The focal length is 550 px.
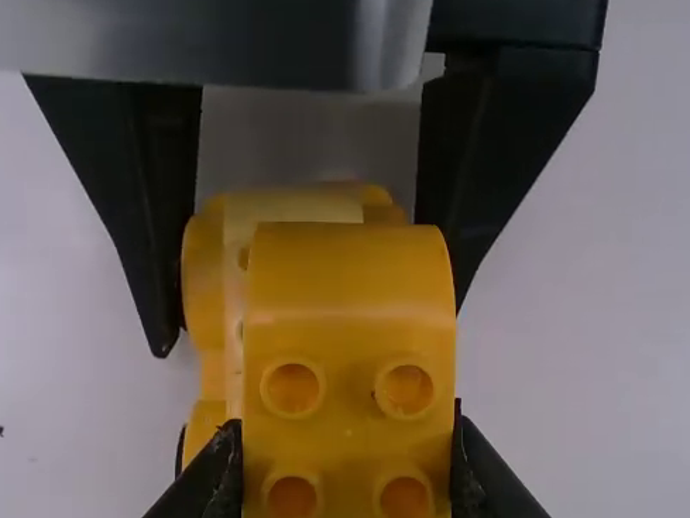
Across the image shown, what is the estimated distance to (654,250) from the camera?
0.165 meters

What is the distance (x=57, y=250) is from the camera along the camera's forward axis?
0.521ft

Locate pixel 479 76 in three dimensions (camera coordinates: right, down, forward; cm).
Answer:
(2.4, -3.3, 10.0)

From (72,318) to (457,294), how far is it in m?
0.108

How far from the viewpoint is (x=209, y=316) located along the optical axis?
0.126 meters

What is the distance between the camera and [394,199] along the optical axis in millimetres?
166

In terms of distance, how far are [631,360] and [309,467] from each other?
0.117 meters

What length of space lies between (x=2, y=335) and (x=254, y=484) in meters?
0.113

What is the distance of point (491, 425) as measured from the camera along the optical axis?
0.153m

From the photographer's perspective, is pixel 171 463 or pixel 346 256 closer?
pixel 346 256

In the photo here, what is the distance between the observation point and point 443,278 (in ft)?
0.280

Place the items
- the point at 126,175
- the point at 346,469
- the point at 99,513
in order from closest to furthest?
the point at 346,469 → the point at 126,175 → the point at 99,513

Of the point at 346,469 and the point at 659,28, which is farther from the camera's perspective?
the point at 659,28

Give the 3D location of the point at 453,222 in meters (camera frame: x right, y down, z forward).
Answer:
(0.022, -0.008, 0.113)

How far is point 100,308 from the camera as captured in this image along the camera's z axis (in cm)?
15.6

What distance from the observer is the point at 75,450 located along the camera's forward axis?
0.148 meters

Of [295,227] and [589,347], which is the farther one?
[589,347]

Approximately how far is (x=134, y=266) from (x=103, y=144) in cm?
2.8

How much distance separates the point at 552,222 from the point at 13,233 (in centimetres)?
16.0

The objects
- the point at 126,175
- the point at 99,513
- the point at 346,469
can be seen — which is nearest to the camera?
the point at 346,469

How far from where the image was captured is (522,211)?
0.166 metres

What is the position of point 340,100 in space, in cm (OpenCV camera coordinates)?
(-0.1, -4.9, 17.2)

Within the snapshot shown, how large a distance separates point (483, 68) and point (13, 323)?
0.465 feet
